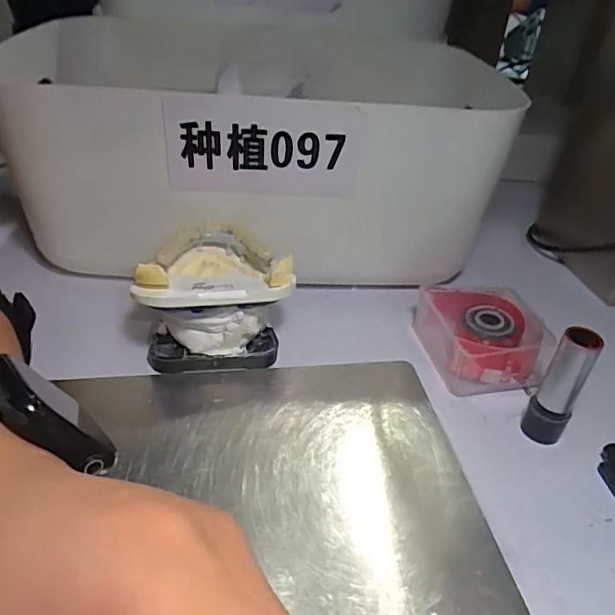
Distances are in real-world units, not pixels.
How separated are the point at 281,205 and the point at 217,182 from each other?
3.7 centimetres

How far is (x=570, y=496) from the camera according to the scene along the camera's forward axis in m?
0.24

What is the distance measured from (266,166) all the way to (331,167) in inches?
1.37

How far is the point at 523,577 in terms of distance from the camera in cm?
20.6

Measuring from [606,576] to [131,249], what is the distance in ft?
0.93

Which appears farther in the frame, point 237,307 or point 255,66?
point 255,66

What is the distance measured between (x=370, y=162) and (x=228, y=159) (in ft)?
0.25

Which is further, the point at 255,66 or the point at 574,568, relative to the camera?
the point at 255,66

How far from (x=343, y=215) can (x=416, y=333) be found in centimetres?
8.4

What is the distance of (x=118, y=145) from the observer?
26.6cm

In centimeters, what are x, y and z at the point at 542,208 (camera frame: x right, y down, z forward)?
(19.6, -8.2, 44.9)

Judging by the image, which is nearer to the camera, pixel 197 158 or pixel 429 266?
pixel 197 158

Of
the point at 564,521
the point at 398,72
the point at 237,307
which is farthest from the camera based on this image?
the point at 398,72

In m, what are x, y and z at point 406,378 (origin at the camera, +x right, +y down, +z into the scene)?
(0.053, 0.038, 0.291)

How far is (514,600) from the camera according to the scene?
19.8 cm

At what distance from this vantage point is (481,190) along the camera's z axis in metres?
0.32

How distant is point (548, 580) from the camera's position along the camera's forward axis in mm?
206

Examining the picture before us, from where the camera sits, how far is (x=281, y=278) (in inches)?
10.62

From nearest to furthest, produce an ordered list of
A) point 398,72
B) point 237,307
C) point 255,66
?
point 237,307 < point 255,66 < point 398,72

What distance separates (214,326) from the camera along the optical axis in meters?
0.27

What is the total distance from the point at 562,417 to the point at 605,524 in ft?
0.15

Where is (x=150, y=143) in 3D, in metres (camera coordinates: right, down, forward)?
(-0.076, -0.080, 0.263)

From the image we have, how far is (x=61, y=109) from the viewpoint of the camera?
258 millimetres
